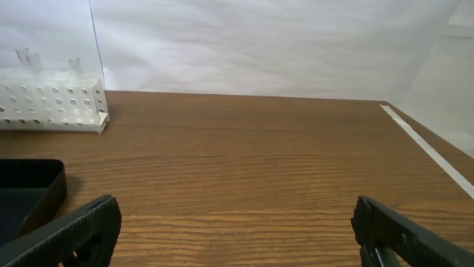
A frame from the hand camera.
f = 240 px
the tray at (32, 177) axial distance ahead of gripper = 16.7 cm.
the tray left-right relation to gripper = Left.
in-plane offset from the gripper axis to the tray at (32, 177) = Left by 26.3 cm / down by 11.9 cm.
